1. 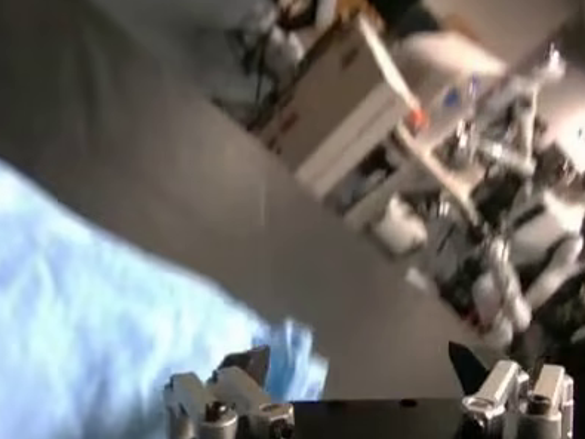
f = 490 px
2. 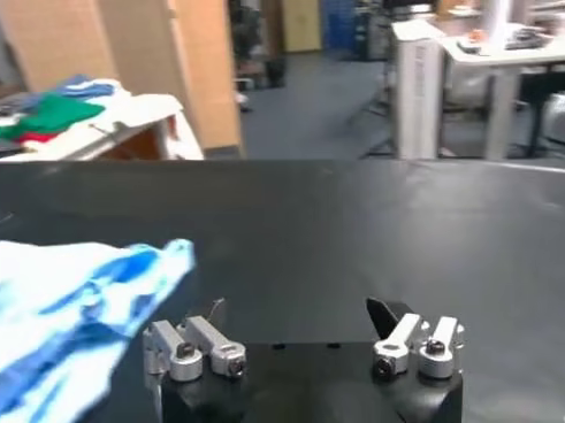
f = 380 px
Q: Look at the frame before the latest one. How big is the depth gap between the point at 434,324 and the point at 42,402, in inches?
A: about 18.0 in
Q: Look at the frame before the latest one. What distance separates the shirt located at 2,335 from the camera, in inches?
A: about 9.2 in
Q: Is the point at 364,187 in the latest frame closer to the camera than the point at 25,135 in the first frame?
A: nope
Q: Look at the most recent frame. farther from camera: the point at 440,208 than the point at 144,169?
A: nope
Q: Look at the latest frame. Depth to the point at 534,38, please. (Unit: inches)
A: about 47.5 in
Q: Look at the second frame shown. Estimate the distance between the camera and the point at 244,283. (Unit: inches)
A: about 14.8 in
